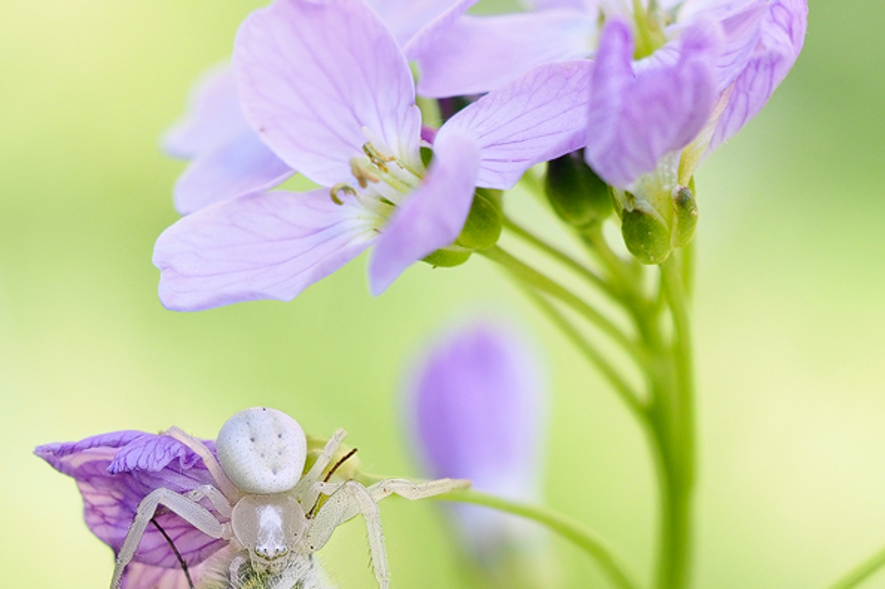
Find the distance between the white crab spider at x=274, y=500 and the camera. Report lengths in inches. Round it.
3
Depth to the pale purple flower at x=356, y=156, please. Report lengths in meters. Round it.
0.09
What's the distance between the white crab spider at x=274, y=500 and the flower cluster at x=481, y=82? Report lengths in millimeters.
21
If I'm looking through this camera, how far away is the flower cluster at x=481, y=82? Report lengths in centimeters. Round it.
9
